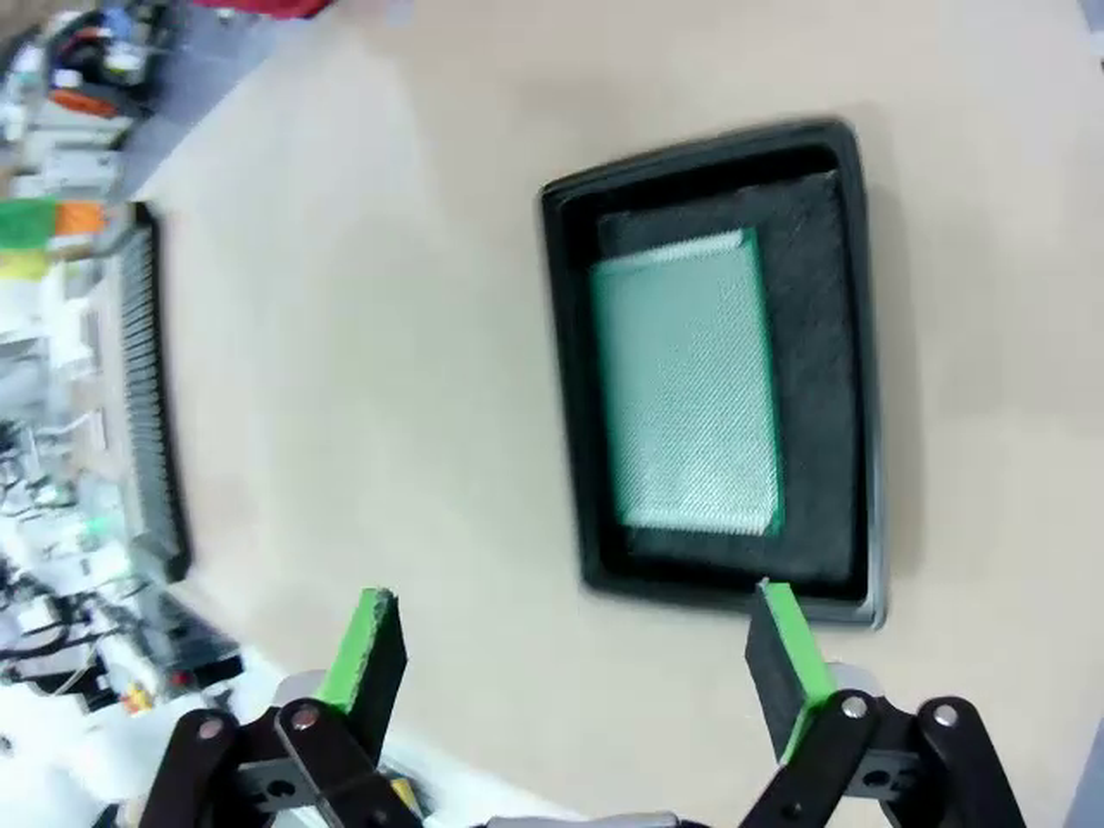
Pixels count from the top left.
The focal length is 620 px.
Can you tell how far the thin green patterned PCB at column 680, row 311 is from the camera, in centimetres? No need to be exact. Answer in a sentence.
The depth of the thin green patterned PCB at column 680, row 311 is 25 centimetres.

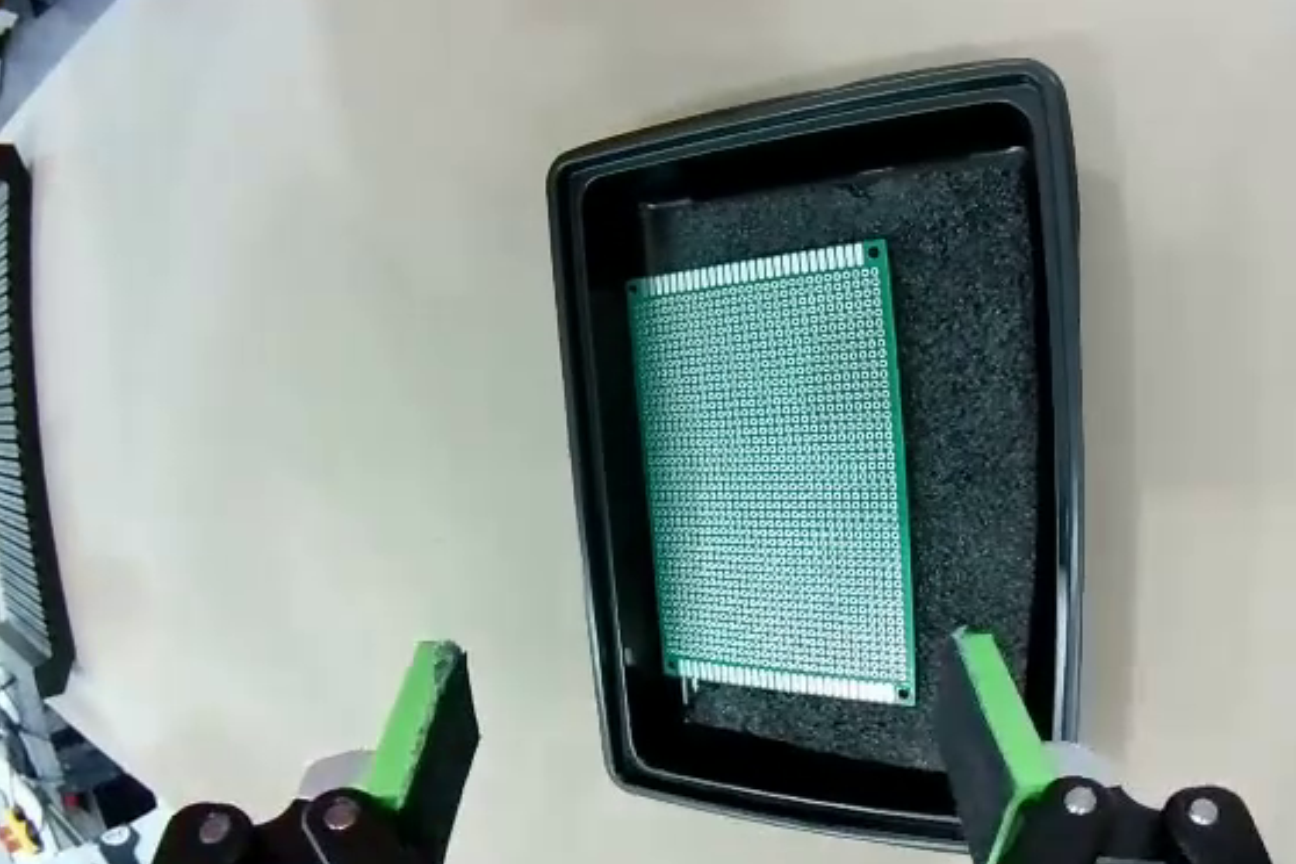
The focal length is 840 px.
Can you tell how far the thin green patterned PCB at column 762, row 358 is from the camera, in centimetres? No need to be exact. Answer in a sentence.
The depth of the thin green patterned PCB at column 762, row 358 is 22 centimetres.

